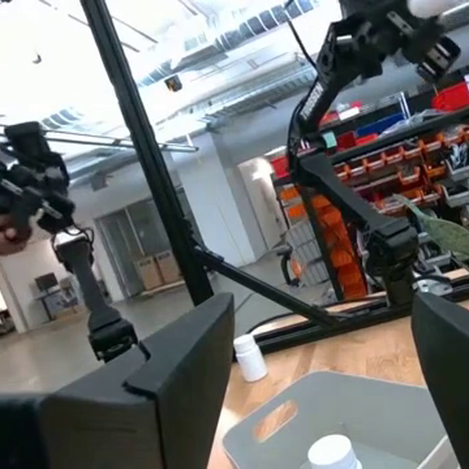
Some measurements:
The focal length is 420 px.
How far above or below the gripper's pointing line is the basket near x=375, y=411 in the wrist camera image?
Down by 0.247 metres.
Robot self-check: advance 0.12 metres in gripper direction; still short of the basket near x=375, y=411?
Yes.
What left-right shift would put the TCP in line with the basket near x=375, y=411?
Right by 0.082 metres.
